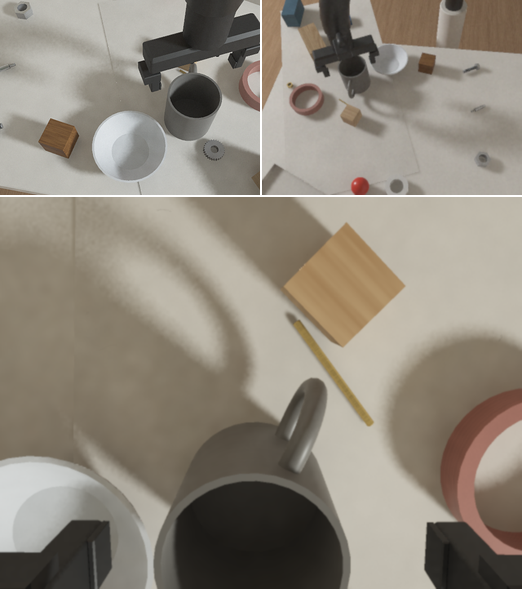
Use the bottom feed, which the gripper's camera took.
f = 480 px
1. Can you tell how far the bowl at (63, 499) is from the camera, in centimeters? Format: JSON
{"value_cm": 26.7}
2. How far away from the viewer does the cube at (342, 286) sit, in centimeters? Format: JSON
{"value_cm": 21.3}
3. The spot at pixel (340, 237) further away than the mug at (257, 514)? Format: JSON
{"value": false}
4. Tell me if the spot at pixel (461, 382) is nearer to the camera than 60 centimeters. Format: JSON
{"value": true}
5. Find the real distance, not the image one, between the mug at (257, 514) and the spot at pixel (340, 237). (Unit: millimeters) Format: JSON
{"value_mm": 153}
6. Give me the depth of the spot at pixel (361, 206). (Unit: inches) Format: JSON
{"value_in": 9.6}
